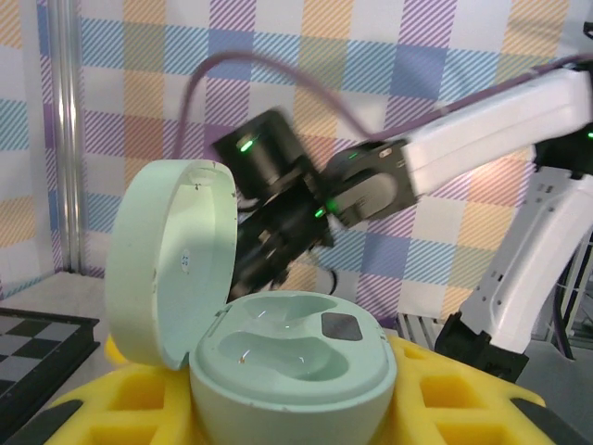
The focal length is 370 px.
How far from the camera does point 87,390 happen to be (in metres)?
0.064

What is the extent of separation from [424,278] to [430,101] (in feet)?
1.129

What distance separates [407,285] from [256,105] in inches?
18.60

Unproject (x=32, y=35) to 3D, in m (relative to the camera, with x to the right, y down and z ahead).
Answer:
(-0.481, -0.350, 0.671)

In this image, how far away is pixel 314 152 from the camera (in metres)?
0.715

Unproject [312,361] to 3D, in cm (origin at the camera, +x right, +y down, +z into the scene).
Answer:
(0.4, 2.6, 6.8)

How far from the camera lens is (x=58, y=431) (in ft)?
0.178

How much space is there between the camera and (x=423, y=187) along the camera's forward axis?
1.048 ft

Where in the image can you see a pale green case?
[292,372]

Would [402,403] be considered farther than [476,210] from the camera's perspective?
No

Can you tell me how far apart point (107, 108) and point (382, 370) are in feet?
2.770

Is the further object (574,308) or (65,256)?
(65,256)

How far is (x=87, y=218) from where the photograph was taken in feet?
2.702

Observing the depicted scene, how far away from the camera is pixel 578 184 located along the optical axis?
1.135 ft

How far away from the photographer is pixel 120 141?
0.769m

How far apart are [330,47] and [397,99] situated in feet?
0.515

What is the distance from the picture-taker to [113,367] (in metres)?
0.502

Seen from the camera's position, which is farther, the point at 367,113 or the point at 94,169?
the point at 94,169
